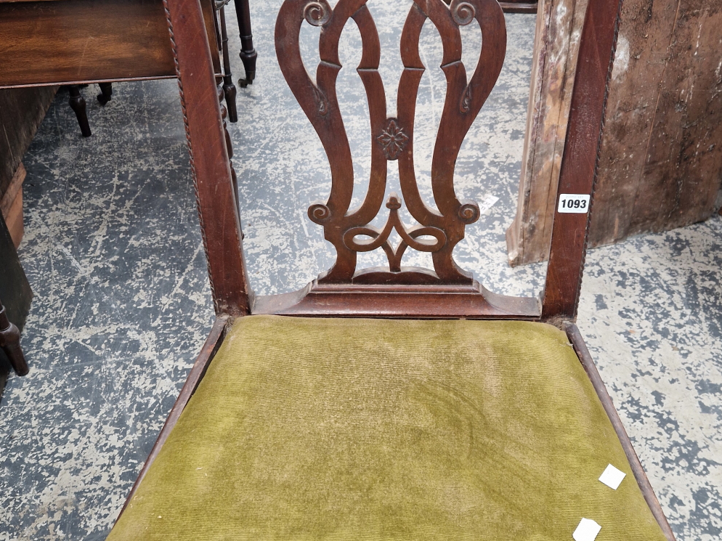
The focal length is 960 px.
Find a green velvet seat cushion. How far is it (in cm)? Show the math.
Position in the image: (388, 496)
Endpoints: (136, 496), (650, 513)
Size in pixels = sqrt((650 - 136)^2 + (513 - 496)^2) = 514 px
Physical size: about 49.5 cm
Depth = focal length * physical size / size in pixels = 960 * 49.5 / 514 = 92.5 cm
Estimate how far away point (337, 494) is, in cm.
93.6
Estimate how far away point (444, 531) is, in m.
0.912
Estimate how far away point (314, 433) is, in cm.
98.5
